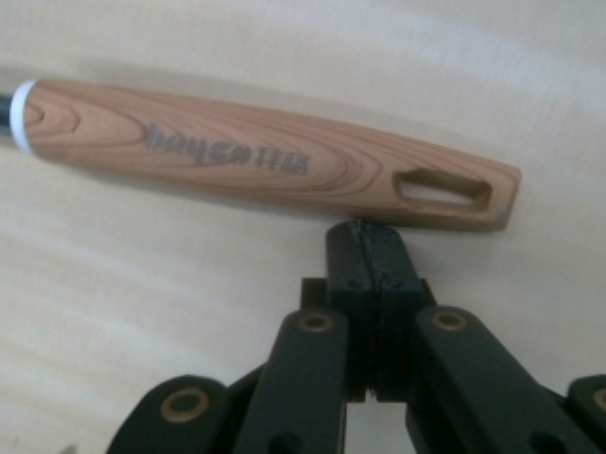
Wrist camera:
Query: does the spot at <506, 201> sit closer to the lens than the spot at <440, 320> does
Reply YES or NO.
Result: NO.
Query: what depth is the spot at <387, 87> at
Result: It's roughly 115 mm from the lens.
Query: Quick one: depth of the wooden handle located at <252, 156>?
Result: That's 110 mm.
